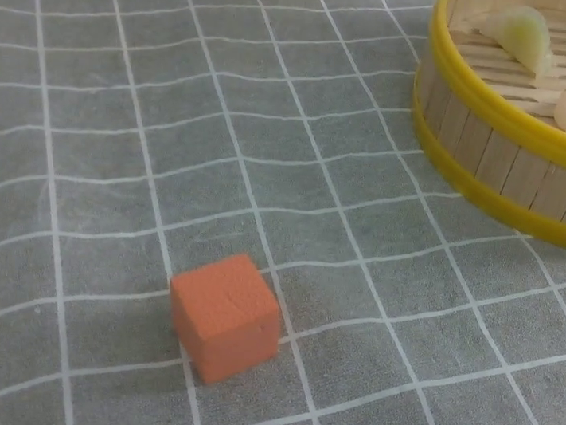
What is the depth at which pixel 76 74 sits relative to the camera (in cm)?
45.8

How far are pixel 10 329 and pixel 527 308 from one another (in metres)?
0.250

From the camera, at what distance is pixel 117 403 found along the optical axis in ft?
1.027

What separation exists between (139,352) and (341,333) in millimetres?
93

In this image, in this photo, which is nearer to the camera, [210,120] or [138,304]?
[138,304]

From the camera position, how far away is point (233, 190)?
15.90 inches

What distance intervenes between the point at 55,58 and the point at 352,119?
0.604ft

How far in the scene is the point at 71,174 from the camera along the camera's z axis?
40.2 cm

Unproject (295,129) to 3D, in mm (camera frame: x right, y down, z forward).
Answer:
(8, -51, 446)

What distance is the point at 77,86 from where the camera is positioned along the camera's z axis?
0.452m

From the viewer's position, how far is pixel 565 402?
0.333 m

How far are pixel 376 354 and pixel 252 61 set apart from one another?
0.235 meters

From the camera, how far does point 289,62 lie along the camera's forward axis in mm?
492

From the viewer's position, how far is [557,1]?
0.510 meters

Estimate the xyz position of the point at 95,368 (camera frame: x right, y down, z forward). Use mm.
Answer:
(-80, 68, 324)

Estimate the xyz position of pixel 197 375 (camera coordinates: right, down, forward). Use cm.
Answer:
(-3.8, 7.2, 32.4)

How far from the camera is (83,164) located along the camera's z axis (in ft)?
1.336

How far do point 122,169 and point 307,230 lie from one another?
106 mm

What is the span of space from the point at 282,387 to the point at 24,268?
13.5cm

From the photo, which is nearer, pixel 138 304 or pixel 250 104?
pixel 138 304
